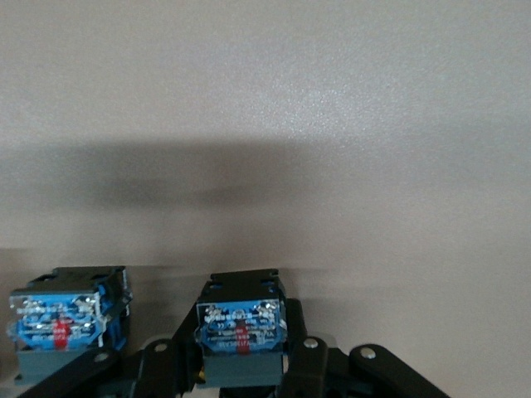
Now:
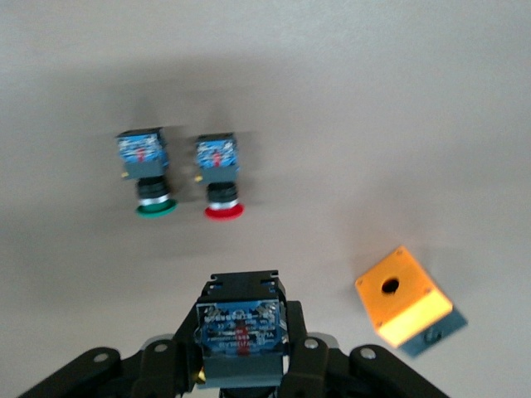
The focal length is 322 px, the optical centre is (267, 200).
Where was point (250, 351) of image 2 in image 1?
moved
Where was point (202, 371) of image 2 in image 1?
on the gripper
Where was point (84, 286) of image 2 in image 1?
out of view
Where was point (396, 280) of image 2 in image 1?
out of view
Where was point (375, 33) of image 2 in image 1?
[398, 98]
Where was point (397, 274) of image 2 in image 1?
out of view
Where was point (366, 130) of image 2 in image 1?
[384, 275]
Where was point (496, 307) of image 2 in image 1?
out of view
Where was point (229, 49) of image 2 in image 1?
[114, 112]
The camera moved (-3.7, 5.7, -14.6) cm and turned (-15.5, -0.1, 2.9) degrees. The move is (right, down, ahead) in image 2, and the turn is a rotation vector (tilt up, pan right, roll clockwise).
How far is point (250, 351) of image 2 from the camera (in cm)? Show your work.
Match in image 1: it moved, so can't triangulate
Depth ≈ 13.2 cm
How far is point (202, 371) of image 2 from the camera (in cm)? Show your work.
Match in image 1: it moves with the camera, so can't triangulate
Depth ≈ 13.4 cm
